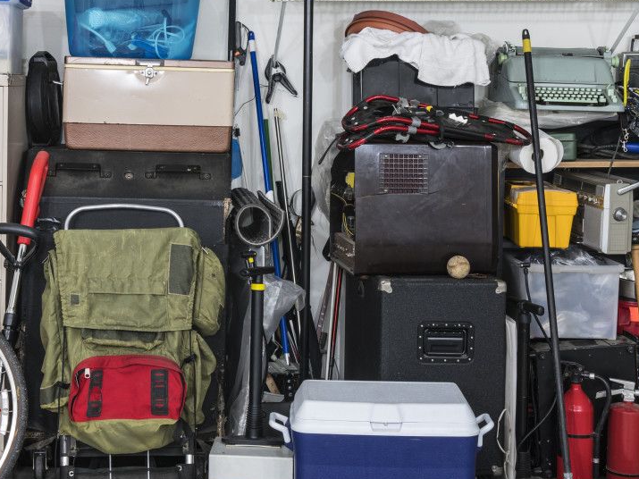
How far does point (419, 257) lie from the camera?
3469 millimetres

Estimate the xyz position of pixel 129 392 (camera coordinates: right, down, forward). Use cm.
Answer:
(-60, 47, 316)

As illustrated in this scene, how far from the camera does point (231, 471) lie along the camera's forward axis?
3.24 metres

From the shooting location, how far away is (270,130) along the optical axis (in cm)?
406

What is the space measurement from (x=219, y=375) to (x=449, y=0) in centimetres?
173

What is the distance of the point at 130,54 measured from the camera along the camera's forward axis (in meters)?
3.41

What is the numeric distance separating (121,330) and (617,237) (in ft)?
5.74

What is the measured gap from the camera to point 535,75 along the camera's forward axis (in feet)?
12.3

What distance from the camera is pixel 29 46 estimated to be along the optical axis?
392 cm

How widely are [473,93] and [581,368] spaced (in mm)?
1036

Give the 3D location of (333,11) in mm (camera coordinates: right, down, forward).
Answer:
(56, -925, 4038)

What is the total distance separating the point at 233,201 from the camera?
11.7 feet

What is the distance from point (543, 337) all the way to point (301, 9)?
5.10 ft

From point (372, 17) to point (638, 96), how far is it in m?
1.01

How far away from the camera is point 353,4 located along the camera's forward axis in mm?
4020

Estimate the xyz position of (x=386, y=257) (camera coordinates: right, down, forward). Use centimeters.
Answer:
(22, 5, 346)

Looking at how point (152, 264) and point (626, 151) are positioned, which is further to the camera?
point (626, 151)

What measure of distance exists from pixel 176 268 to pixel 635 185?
5.63ft

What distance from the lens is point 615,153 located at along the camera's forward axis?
3879 millimetres
